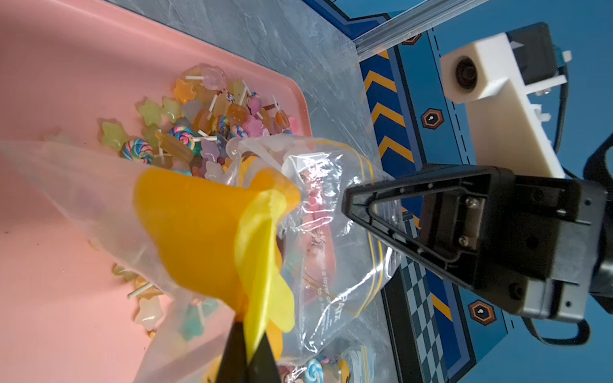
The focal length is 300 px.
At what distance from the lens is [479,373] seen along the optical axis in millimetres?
721

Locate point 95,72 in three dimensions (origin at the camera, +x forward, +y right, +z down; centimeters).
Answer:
(19.1, -15.6, -8.2)

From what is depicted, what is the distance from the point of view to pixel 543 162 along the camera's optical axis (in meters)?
0.19

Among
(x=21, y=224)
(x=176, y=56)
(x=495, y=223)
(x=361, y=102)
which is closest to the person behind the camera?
(x=21, y=224)

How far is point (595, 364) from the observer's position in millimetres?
638

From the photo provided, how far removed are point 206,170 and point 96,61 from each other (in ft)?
0.37

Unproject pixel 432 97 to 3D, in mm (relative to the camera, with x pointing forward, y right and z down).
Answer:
(733, 275, -202)

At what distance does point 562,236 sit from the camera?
0.555 ft

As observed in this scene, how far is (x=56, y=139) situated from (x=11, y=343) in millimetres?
109

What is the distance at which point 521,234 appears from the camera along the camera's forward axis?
183mm

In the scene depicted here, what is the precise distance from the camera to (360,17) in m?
0.69

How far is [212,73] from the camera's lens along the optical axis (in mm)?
284

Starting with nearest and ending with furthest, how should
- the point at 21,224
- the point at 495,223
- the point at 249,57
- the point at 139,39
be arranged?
the point at 21,224
the point at 495,223
the point at 139,39
the point at 249,57

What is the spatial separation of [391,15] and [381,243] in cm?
67.2

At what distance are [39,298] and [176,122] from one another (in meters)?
0.15

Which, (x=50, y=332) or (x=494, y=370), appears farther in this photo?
(x=494, y=370)

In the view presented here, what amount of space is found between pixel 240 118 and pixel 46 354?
226 mm

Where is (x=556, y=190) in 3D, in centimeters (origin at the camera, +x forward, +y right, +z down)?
(17.8, 12.2, -0.2)

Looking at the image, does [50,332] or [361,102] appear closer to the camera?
[50,332]

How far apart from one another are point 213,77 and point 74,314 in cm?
21.9

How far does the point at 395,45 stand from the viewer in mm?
765

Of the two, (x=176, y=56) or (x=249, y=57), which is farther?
(x=249, y=57)

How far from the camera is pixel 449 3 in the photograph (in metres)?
0.68
